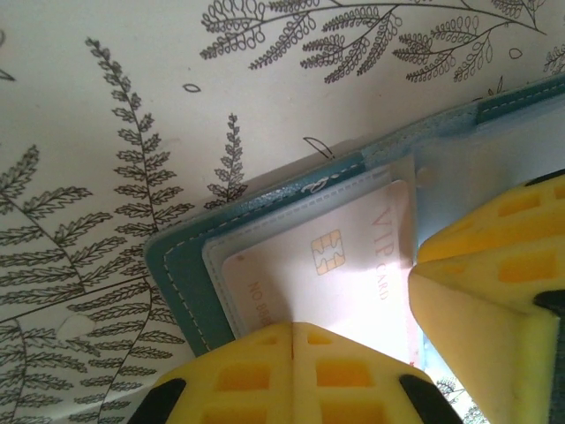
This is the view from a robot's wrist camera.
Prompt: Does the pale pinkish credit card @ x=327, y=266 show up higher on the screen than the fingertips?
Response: Yes.

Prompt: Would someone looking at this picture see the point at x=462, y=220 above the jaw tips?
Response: Yes.

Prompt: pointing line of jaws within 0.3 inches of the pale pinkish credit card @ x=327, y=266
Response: No.

